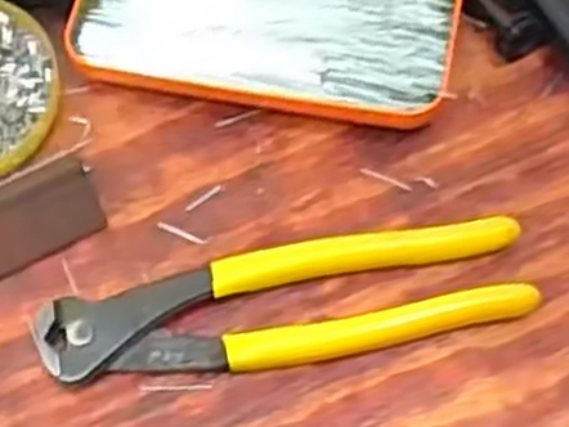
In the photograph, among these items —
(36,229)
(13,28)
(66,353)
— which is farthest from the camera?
(13,28)

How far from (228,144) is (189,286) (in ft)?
0.215

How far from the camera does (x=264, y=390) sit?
0.328 meters

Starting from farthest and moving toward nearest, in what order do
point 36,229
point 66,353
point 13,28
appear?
point 13,28 → point 36,229 → point 66,353

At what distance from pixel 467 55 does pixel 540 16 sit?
30mm

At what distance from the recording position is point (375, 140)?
14.71 inches

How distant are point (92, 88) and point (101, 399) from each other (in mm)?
127

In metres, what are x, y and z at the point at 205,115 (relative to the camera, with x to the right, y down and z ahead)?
(-0.031, -0.038, 0.378)

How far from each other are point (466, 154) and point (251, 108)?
0.083 m

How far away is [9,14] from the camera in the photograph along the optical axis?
1.276 feet

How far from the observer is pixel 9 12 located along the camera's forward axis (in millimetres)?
389

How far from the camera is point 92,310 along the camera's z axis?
0.323m

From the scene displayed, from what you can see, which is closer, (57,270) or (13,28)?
(57,270)

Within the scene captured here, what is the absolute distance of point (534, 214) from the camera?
35.7cm

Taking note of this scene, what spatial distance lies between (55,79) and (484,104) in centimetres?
16.5

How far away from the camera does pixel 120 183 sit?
36.0 centimetres

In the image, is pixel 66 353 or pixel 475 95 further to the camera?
pixel 475 95

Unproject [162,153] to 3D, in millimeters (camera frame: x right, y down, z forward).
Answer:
(-46, -23, 369)

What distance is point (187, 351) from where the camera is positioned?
326 millimetres

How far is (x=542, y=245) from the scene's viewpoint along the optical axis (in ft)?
1.155

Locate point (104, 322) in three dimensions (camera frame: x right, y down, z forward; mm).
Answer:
(-60, 36, 321)

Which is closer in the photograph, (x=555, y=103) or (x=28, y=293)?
(x=28, y=293)

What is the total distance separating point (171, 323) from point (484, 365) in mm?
107
